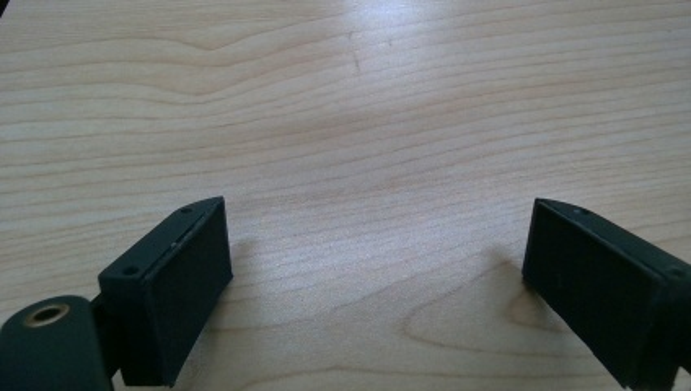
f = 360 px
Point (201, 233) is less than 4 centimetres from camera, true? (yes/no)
no
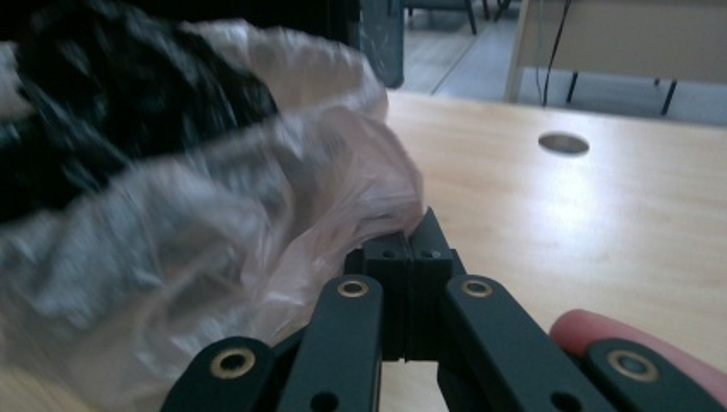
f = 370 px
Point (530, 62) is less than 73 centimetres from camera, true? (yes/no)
no
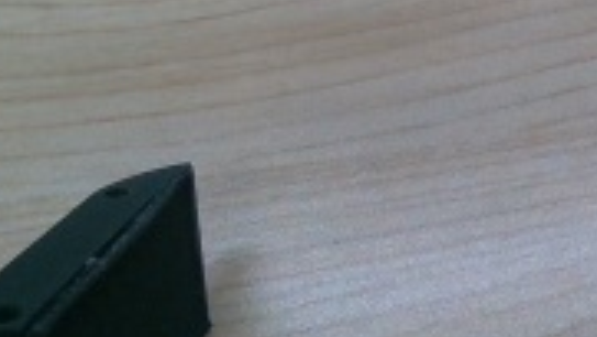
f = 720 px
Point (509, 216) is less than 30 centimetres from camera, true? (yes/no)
yes
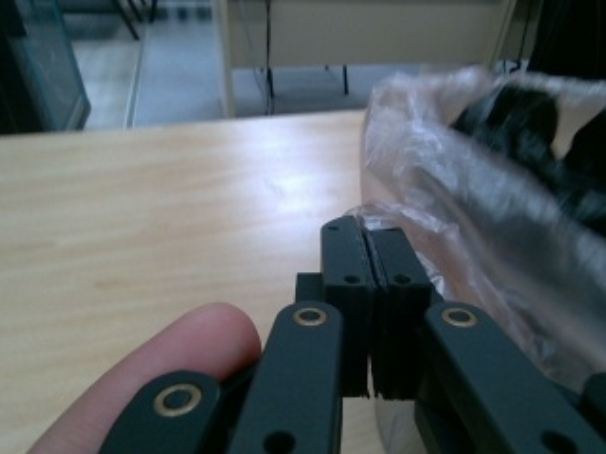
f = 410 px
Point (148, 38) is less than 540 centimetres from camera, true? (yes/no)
yes
